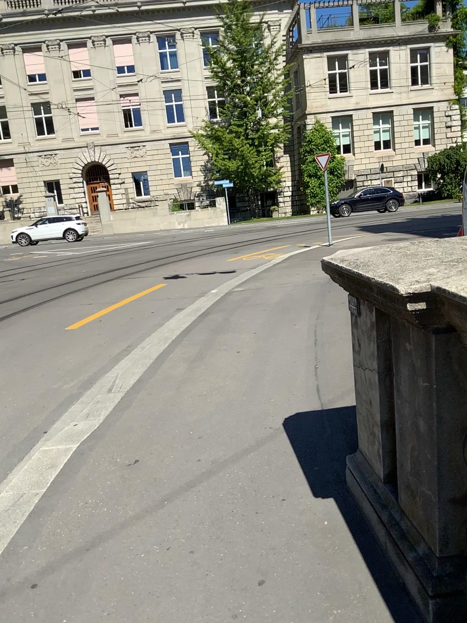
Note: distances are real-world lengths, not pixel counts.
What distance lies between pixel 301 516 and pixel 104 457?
126cm

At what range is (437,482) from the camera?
59.3 inches

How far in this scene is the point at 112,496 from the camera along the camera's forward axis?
2.51 m

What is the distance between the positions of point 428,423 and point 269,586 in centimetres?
86

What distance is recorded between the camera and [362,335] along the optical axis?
1949mm

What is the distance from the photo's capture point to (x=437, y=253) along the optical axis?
5.59ft

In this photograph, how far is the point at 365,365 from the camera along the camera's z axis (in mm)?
1951

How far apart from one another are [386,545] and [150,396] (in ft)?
7.54

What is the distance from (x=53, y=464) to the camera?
3.18 m

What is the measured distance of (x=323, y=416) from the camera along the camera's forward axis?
3.13 m

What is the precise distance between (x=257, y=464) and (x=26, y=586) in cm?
115

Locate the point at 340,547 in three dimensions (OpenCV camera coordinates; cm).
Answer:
(40, 90, 197)

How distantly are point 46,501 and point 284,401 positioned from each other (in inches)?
64.0

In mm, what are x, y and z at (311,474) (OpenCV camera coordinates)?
(371, 795, 2500)

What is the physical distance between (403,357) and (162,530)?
129 centimetres

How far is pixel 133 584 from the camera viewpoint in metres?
1.91

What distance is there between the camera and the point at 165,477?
2.63 m

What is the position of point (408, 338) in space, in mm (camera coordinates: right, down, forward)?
(521, 86, 1550)

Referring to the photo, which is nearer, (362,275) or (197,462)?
(362,275)
